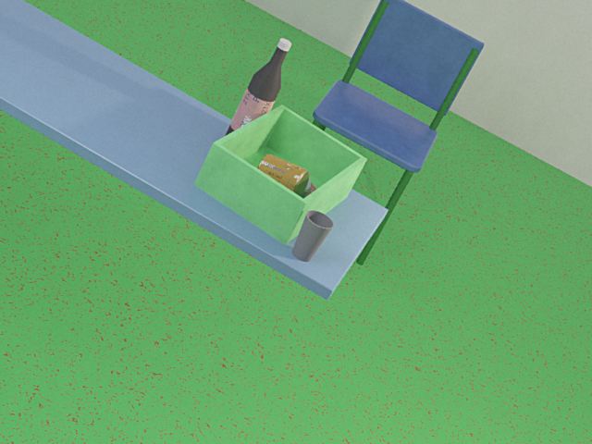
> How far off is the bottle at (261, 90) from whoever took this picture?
3.36 meters
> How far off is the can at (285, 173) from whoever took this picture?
3.22 meters
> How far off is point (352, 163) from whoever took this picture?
3.43 meters
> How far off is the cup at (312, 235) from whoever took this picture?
3.09 meters
